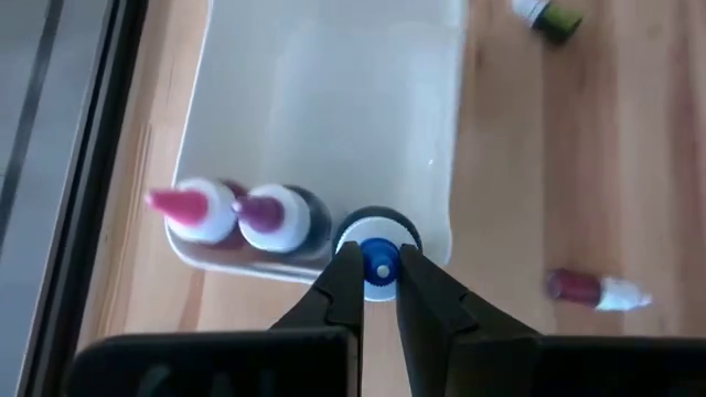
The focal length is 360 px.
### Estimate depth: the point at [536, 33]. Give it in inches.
9.6 inches.

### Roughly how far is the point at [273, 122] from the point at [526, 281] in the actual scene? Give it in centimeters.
19.9 centimeters.

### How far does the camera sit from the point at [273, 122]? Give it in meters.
0.257 meters.

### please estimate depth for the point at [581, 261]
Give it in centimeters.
21.2 centimeters.

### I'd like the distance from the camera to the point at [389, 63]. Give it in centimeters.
25.5 centimeters.

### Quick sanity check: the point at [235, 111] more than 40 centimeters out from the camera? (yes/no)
No.

